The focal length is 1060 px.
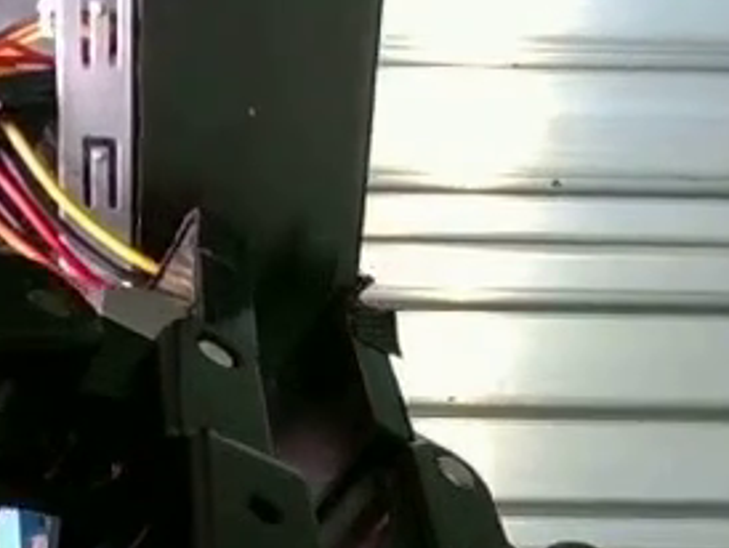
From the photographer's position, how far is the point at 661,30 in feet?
1.161

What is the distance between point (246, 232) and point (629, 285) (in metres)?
0.235

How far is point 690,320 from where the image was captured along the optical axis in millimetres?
386

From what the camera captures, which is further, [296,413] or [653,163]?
[653,163]

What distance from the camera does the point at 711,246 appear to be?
379mm

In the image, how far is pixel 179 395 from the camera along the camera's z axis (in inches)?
4.25

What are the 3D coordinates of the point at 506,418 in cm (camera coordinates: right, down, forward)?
(4.9, 5.2, 38.7)

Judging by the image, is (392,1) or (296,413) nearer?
(296,413)

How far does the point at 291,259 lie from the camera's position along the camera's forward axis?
17.1cm

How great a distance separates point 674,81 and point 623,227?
0.048 meters

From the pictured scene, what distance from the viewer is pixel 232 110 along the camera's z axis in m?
0.163

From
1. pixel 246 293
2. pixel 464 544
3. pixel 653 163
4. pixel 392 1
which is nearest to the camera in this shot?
pixel 464 544

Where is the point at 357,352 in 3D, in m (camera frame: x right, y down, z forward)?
(-0.001, 0.011, 0.148)

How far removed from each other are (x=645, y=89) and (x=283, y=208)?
0.718 feet

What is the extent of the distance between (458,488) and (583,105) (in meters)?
0.250

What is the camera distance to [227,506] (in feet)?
0.292

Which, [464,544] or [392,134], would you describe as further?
[392,134]

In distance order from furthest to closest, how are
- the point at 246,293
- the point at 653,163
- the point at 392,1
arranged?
the point at 653,163 > the point at 392,1 > the point at 246,293

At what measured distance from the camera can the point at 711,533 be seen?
416 millimetres

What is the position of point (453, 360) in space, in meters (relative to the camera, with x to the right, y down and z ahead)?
(0.030, 0.031, 0.377)

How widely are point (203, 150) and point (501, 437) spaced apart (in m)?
0.249

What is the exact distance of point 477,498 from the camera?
126 millimetres
